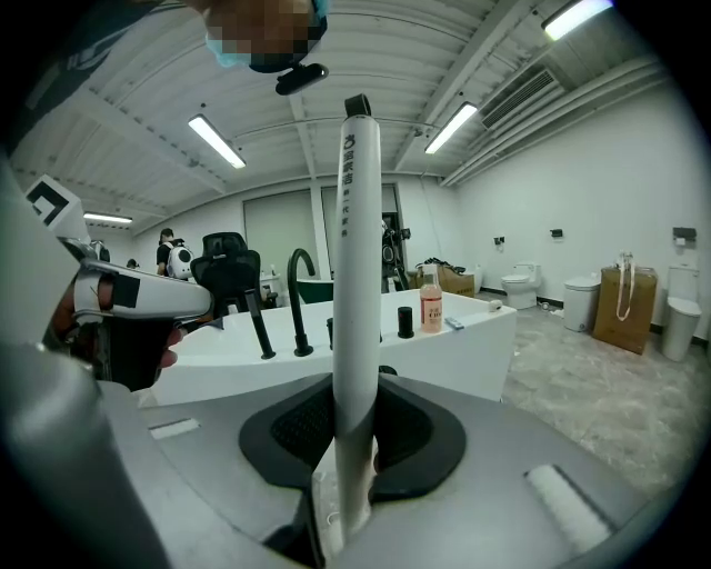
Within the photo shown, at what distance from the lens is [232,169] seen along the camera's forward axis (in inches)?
86.22

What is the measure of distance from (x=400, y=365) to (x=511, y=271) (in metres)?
3.14

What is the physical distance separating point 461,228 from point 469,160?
1478mm

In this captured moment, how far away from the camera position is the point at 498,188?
2.13 m

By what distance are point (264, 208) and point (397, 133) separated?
281.1 cm

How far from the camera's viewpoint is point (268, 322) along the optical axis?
2.927 ft

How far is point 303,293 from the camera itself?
8.616 feet

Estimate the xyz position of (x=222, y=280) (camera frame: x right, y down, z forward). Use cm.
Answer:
(-89.8, -4.7, 96.2)

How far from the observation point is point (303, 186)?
300.0 cm

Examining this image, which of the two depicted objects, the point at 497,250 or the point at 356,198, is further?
the point at 497,250

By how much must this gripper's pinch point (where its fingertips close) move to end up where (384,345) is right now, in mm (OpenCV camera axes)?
(87, 104, 334)

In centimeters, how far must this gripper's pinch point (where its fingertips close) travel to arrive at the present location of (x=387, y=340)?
37.4

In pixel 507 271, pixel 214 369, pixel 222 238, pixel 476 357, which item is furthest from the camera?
pixel 507 271

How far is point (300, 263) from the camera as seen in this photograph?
3278 millimetres

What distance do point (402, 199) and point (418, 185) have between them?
21.05 inches

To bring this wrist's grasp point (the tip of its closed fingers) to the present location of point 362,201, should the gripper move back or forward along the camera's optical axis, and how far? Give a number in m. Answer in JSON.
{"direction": "back", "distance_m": 0.025}

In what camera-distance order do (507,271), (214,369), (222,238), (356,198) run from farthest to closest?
(507,271) → (222,238) → (214,369) → (356,198)

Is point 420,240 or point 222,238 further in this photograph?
point 420,240

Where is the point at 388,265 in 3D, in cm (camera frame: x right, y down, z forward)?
(32.1, -22.1, 161.7)

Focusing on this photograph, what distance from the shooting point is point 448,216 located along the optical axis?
3.23 meters

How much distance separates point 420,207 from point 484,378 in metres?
3.48

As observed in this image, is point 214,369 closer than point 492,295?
Yes

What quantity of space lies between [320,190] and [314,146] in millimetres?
943

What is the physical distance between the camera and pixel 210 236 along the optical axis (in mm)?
868

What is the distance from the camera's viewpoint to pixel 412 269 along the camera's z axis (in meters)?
3.27

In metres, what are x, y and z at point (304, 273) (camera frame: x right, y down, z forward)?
(-1.024, -0.276, 3.306)

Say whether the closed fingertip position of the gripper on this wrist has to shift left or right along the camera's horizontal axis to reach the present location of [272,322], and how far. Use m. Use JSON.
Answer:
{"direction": "left", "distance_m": 0.463}
